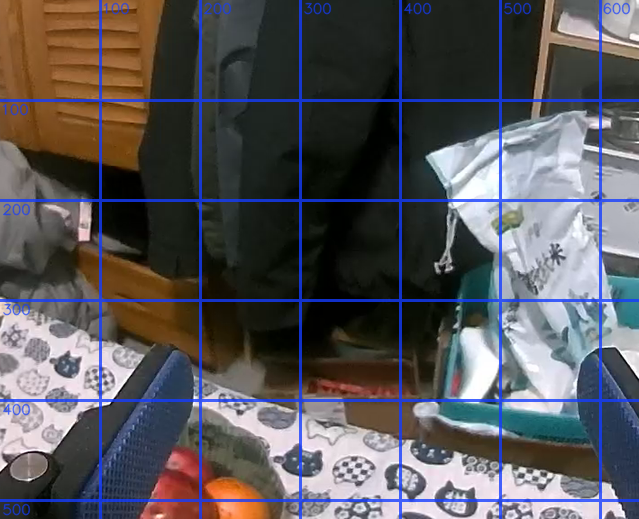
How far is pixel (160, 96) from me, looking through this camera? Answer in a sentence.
It's roughly 0.723 metres from the lens.
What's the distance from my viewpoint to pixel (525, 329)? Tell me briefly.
About 0.639 metres from the camera.
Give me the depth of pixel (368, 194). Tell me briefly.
0.740 metres from the camera.
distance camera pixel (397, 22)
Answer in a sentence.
I'd say 0.599 metres.
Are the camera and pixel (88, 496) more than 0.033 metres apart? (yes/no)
yes
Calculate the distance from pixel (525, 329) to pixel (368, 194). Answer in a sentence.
The distance is about 0.273 metres.
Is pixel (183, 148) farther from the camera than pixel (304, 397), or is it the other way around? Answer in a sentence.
It's pixel (304, 397).
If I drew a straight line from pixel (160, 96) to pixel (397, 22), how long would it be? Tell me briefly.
About 0.338 metres apart.
